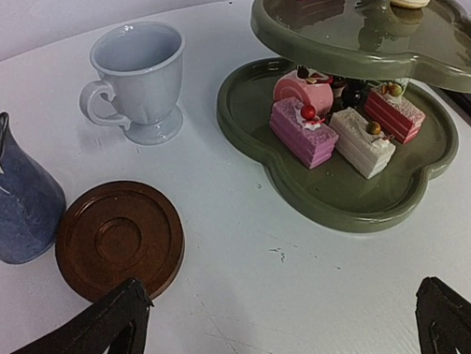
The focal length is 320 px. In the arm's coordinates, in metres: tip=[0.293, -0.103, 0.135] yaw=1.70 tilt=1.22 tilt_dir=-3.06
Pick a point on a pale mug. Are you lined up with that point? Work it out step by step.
Pale mug: at (136, 57)
Spot straight below the gripper: (258, 345)
Offset right in the image ≈ -0.137 m
Offset up in the image ≈ 0.224 m
Image right, in the arm's axes = (cos(yaw), sin(yaw)) = (cos(1.70), sin(1.70)) = (-0.129, 0.992)
Image up, in the arm's axes = (-sin(yaw), cos(yaw)) = (-0.992, -0.129)
Move = offset right · image right + offset up · image up = -0.137 · (-0.129, 0.992) + 0.224 · (-0.992, -0.129) = (-0.205, -0.165) m
Goal = tip + move = (0.293, -0.103) + (-0.205, -0.165) = (0.088, -0.268) m
Length of the move = √((-0.205)² + (-0.165)²) = 0.263 m
Lined up (within 0.02 m)? 0.263 ≥ 0.02, so no
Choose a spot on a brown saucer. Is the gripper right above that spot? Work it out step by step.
Brown saucer: at (120, 234)
Spot straight below the gripper: (258, 345)
Offset right in the image ≈ -0.116 m
Offset up in the image ≈ 0.072 m
Image right, in the arm's axes = (cos(yaw), sin(yaw)) = (cos(1.70), sin(1.70)) = (-0.129, 0.992)
Image up, in the arm's axes = (-sin(yaw), cos(yaw)) = (-0.992, -0.129)
Move = offset right · image right + offset up · image up = -0.116 · (-0.129, 0.992) + 0.072 · (-0.992, -0.129) = (-0.056, -0.124) m
Goal = tip + move = (0.293, -0.103) + (-0.056, -0.124) = (0.237, -0.227) m
Length of the move = √((-0.056)² + (-0.124)²) = 0.136 m
Lined up (within 0.02 m)? 0.136 ≥ 0.02, so no
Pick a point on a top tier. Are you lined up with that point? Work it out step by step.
Top tier: at (348, 34)
Spot straight below the gripper: (258, 345)
Offset right in the image ≈ 0.047 m
Offset up in the image ≈ 0.181 m
Image right, in the arm's axes = (cos(yaw), sin(yaw)) = (cos(1.70), sin(1.70)) = (-0.129, 0.992)
Image up, in the arm's axes = (-sin(yaw), cos(yaw)) = (-0.992, -0.129)
Move = offset right · image right + offset up · image up = 0.047 · (-0.129, 0.992) + 0.181 · (-0.992, -0.129) = (-0.186, 0.023) m
Goal = tip + move = (0.293, -0.103) + (-0.186, 0.023) = (0.107, -0.080) m
Length of the move = √((-0.186)² + 0.023²) = 0.187 m
Lined up (within 0.02 m)? 0.187 ≥ 0.02, so no
